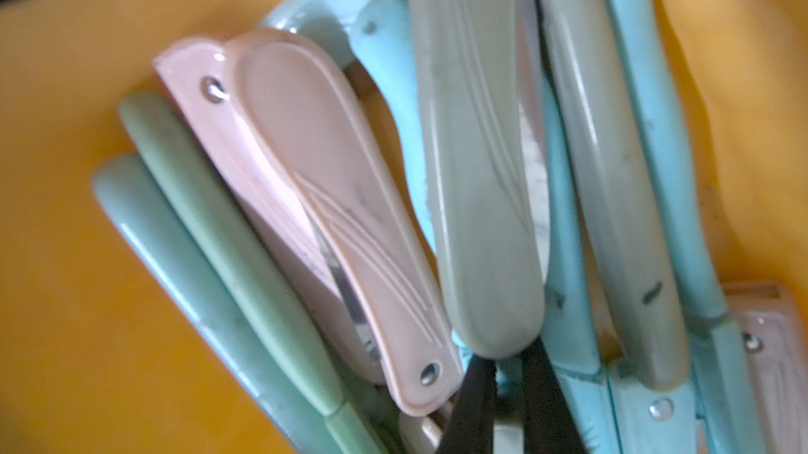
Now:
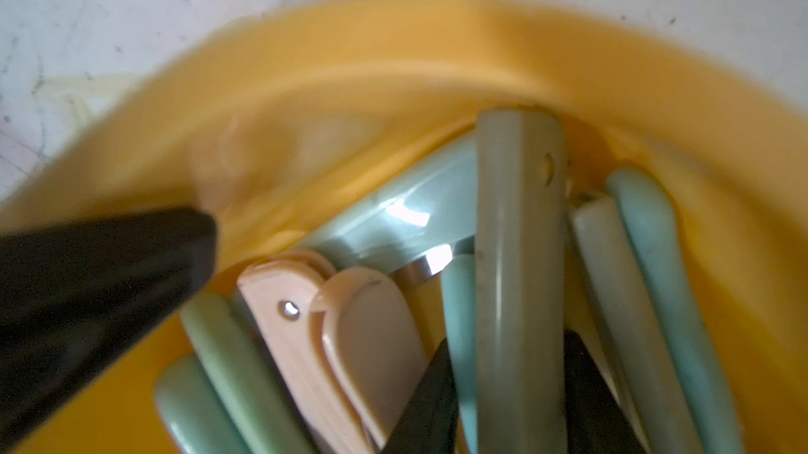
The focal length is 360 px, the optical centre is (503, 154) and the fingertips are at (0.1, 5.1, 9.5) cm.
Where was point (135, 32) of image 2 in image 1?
out of view
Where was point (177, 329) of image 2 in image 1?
[116, 127]
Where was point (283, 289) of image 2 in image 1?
[202, 64]
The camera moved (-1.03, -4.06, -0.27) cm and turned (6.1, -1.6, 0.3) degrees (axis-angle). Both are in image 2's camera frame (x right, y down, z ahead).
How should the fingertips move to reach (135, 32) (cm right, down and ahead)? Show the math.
Match in image 1: out of view, so can't triangulate
Depth by eye ≈ 10.6 cm
Right of the camera ≈ -10.9 cm
Down from the camera ≈ -3.4 cm
Offset = (right, down, depth) − fingertips = (-10.9, -3.4, 10.6) − (0.1, 5.1, 9.5) = (-11.0, -8.5, 1.1) cm
Would the fingertips close on that exact spot? no
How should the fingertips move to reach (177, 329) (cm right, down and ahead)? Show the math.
Match in image 1: (116, 127)
Lens distortion: small
With the camera's turn undone = (116, 127) rotated by (-6.1, 1.6, -0.3) degrees = (138, 168)
Shift in y = 168 − 329 = -161 px
Pixels from centre = 168 − 154 = 14 px
Depth = (focal length × move down − pixels from centre × move ahead) ÷ shift = (360 × (-4.06) − 14 × (-0.27)) ÷ (-161) = (-1461.6 − (-3.78)) ÷ (-161) = -1457.82 ÷ (-161) = 9.1 cm
Right of the camera ≈ -8.2 cm
Down from the camera ≈ 4.1 cm
Offset = (right, down, depth) − fingertips = (-8.2, 4.1, 9.1) − (0.1, 5.1, 9.5) = (-8.3, -1.0, -0.4) cm
Would the fingertips close on that exact spot? no
